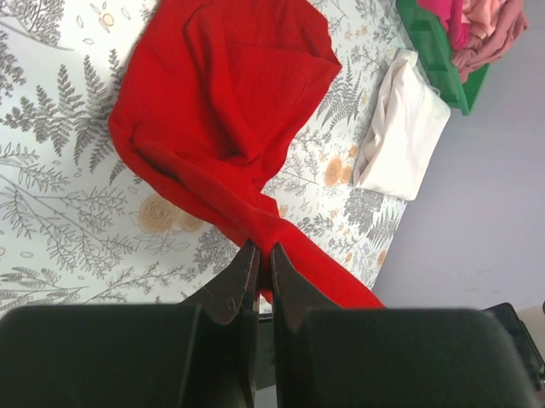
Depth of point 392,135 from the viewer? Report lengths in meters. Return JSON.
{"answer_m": 0.520}
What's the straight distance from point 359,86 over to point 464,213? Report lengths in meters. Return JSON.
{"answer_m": 0.456}
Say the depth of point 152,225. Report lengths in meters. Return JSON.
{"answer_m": 0.310}
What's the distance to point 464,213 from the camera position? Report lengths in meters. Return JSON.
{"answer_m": 0.755}
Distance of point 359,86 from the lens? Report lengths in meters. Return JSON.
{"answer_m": 0.487}
